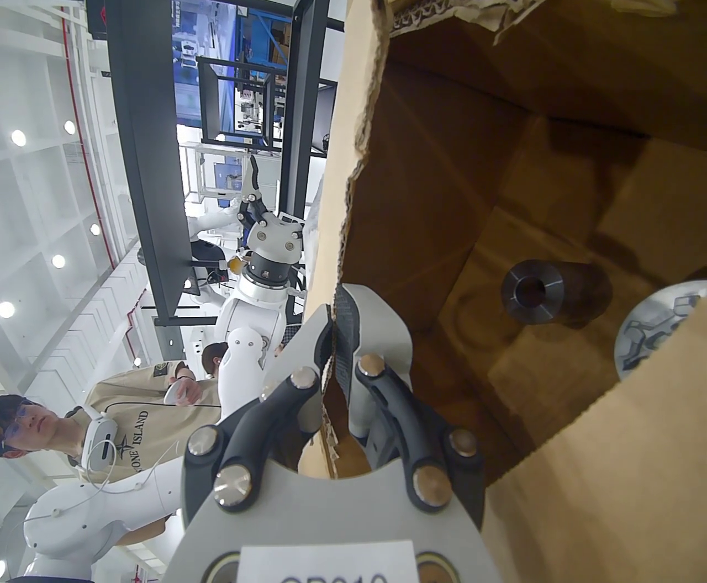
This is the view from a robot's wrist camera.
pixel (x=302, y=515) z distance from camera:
52 millimeters
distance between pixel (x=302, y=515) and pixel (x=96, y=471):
1133 millimeters
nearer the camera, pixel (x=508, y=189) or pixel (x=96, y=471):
pixel (x=508, y=189)
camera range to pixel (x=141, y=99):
489 millimeters
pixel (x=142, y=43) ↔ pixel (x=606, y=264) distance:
788 millimeters
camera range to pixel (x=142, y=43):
465 millimeters
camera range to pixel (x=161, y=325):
681 millimeters
